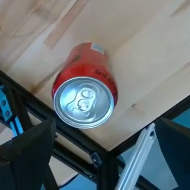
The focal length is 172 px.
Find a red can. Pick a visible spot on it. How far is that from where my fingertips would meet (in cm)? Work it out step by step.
Where the fingertips would meet: pixel (107, 126), depth ~ 11.0 cm
Red can: pixel (85, 100), depth ~ 14.9 cm
Ahead = object depth - fingertip depth = 14.9 - 11.0 = 3.9 cm
Right of the fingertips ~ -1.5 cm
Down from the fingertips ~ -1.5 cm
Total distance = sqrt(ahead**2 + right**2 + down**2) = sqrt(3.9**2 + (-1.5)**2 + (-1.5)**2) = 4.4 cm
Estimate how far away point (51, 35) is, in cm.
24.1
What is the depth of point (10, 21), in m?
0.233
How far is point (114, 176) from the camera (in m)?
0.300
